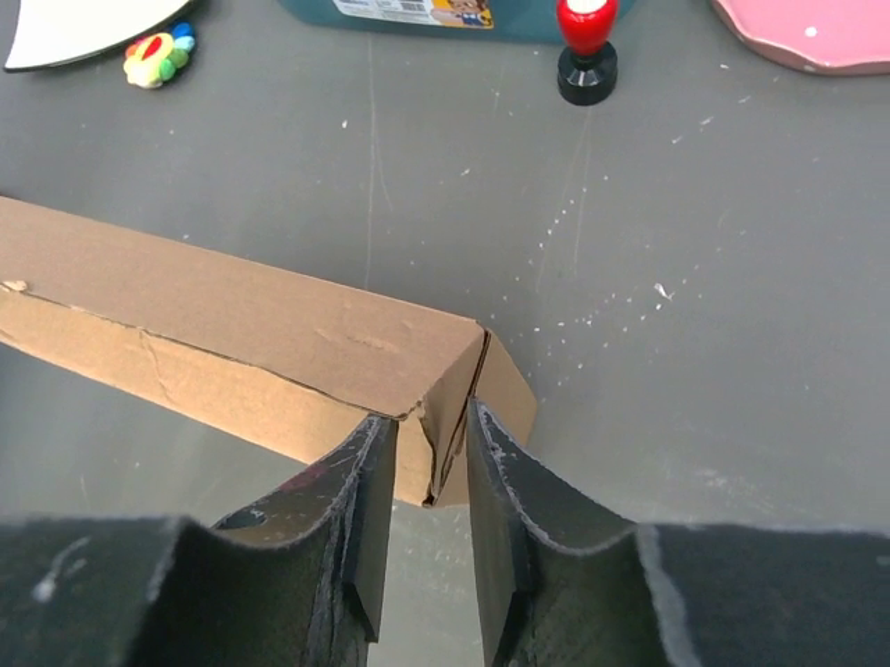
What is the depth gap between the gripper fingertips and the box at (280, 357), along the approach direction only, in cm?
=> Approx. 1.7 cm.
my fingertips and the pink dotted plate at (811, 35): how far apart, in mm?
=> Approx. 375 mm.
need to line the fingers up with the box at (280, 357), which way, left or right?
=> Left.
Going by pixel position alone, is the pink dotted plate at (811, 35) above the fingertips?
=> Yes.
